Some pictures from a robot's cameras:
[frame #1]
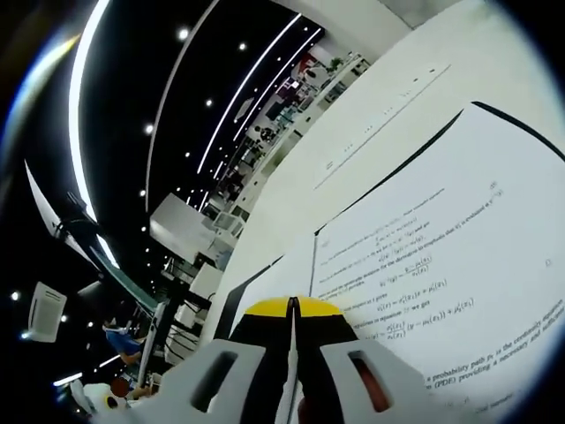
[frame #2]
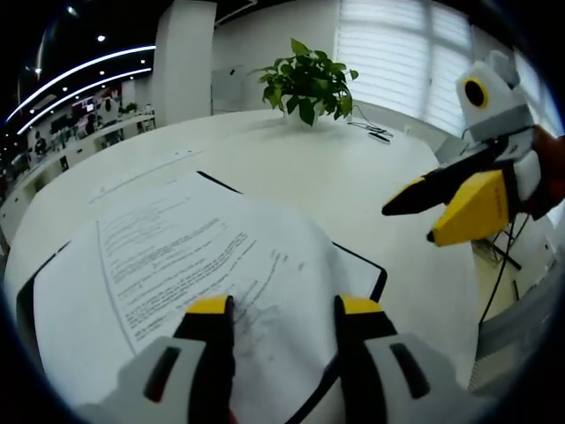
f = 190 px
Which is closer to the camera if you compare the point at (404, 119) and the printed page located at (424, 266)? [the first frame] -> The printed page located at (424, 266), by the look of it.
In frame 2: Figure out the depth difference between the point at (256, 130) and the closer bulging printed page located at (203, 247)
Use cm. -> Depth difference is 42.8 cm.
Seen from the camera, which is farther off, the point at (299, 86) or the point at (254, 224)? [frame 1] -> The point at (299, 86) is the farther one.
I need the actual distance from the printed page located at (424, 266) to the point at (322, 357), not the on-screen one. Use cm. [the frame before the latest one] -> ~6.7 cm
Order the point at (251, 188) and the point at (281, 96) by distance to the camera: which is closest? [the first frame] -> the point at (251, 188)
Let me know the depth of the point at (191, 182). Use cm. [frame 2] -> Approximately 25.5 cm.
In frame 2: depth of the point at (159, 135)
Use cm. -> I'd say 59.3 cm.
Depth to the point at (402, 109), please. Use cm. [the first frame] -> Maybe 18.8 cm.
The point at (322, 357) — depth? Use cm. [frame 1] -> 5.2 cm, roughly.
